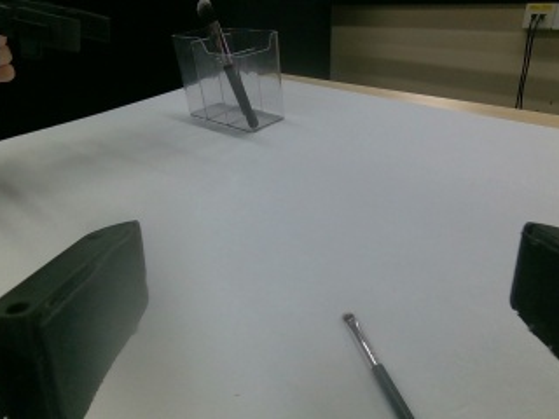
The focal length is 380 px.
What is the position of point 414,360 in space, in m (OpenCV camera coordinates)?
(0.064, 0.071, 0.177)

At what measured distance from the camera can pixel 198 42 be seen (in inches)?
16.91

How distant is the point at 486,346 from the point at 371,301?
0.196 ft

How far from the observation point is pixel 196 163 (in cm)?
38.7

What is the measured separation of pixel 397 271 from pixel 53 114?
769 millimetres

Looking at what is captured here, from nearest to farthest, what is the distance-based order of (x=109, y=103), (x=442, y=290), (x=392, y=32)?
(x=442, y=290)
(x=109, y=103)
(x=392, y=32)

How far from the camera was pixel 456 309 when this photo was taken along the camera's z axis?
19.8 centimetres

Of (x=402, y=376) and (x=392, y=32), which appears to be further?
(x=392, y=32)

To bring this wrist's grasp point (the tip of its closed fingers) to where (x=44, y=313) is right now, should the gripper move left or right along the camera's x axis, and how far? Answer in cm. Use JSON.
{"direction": "left", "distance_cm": 4.8}

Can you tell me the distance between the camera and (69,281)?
6.5 centimetres

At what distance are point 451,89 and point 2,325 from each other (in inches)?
64.88

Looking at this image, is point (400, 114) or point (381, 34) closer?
point (400, 114)

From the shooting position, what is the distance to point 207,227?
0.288 meters

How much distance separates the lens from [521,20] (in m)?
1.207

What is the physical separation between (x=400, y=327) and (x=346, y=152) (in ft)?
0.704

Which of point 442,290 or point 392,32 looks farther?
point 392,32

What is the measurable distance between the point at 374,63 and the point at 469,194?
147.3 centimetres

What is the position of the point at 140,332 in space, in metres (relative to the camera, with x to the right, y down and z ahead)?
(-0.076, 0.068, 0.210)

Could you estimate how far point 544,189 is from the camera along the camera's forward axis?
283 mm

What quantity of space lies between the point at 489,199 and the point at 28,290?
0.969 feet

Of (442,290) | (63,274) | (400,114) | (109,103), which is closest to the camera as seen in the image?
(63,274)

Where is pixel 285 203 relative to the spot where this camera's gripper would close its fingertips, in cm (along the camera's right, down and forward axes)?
(-0.8, -1.1, 19.4)

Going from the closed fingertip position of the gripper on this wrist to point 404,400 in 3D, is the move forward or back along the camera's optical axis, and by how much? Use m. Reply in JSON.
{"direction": "forward", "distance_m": 0.049}

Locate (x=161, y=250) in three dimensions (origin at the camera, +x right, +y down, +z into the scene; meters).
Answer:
(-0.083, 0.029, 0.271)

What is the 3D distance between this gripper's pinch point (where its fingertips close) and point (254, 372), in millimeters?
103

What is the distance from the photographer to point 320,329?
198 millimetres

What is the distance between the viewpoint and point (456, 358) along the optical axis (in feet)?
0.573
